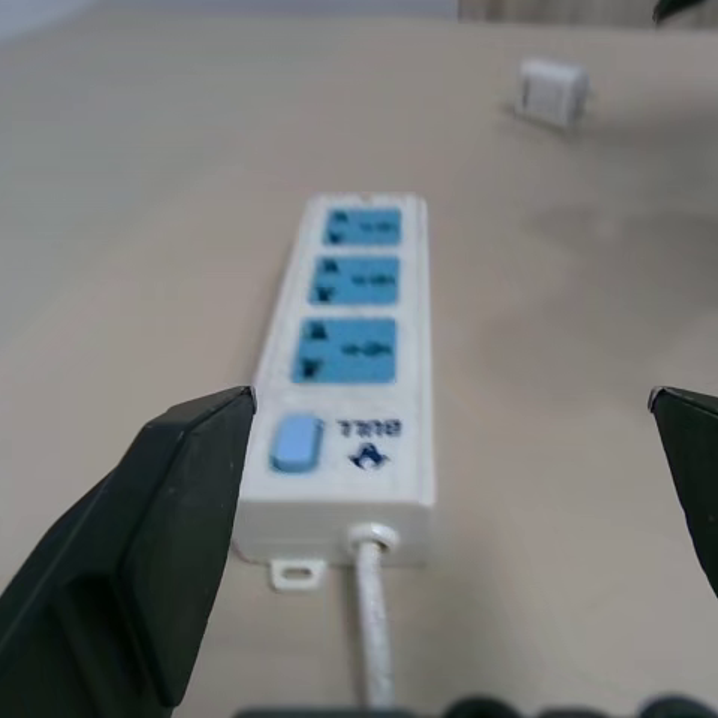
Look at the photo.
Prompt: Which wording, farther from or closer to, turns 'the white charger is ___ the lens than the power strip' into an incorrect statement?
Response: closer to

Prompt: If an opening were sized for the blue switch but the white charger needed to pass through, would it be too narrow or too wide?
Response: too narrow

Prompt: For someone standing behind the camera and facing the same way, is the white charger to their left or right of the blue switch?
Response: right

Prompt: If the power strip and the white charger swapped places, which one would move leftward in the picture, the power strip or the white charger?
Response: the white charger

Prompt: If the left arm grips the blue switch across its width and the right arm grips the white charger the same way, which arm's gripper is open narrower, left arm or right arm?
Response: left arm

